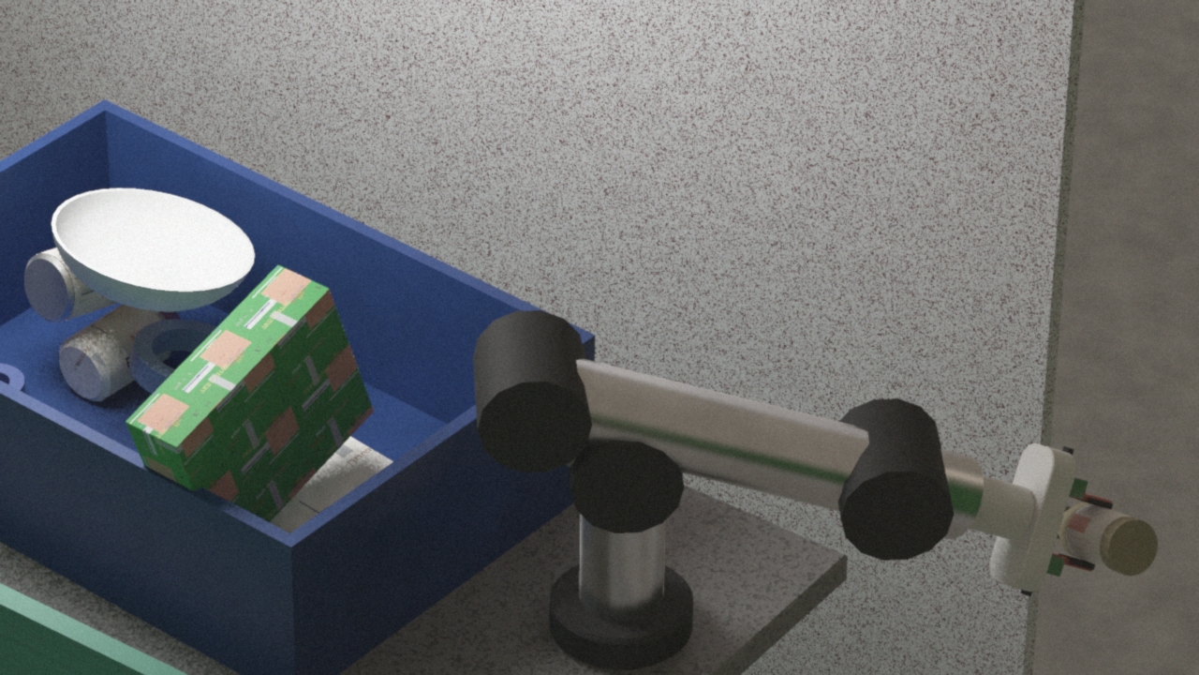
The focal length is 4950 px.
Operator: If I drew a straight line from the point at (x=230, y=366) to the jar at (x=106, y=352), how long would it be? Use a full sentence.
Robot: Measured point to point, the point at (x=230, y=366) and the jar at (x=106, y=352) are 1.2 feet apart.
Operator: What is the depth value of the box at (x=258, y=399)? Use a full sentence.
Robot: Looking through the camera, the box at (x=258, y=399) is about 13.8 feet away.
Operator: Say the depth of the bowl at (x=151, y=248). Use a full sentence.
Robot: Along the camera's viewing axis, the bowl at (x=151, y=248) is 15.0 feet out.
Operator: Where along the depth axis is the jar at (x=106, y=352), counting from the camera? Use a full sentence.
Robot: The depth of the jar at (x=106, y=352) is 14.9 feet.
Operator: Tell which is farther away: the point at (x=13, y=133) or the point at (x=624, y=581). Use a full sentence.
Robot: Seen from the camera, of the point at (x=13, y=133) and the point at (x=624, y=581) the further one is the point at (x=13, y=133).
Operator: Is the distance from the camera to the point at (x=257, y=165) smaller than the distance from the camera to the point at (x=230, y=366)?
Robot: no
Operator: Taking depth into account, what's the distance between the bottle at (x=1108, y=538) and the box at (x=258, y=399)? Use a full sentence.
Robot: Between the bottle at (x=1108, y=538) and the box at (x=258, y=399), the distance is 2.4 feet.
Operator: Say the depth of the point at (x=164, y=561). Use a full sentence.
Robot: The photo places the point at (x=164, y=561) at a depth of 14.0 feet.
